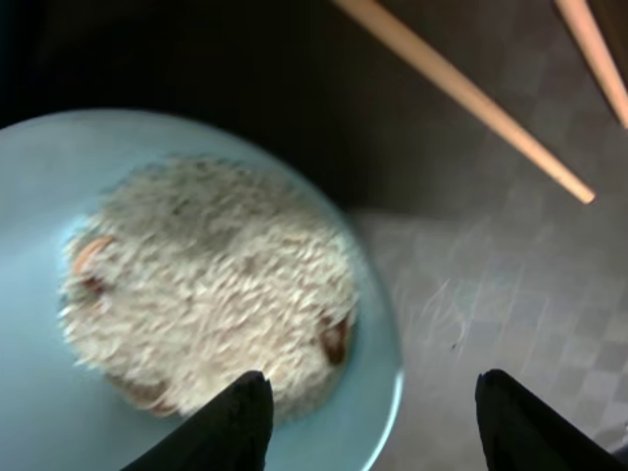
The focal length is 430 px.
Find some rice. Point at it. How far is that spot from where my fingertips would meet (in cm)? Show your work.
Where the fingertips would meet: at (366, 393), depth ≈ 9.5 cm
Rice: at (209, 286), depth ≈ 13.4 cm
Ahead = object depth - fingertip depth = 13.4 - 9.5 = 3.9 cm
Right of the fingertips ≈ -4.9 cm
Down from the fingertips ≈ -1.9 cm
Total distance = sqrt(ahead^2 + right^2 + down^2) = sqrt(3.9^2 + (-4.9)^2 + (-1.9)^2) = 6.5 cm
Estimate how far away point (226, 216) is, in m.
0.130
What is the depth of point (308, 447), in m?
0.130
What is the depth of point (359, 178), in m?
0.136
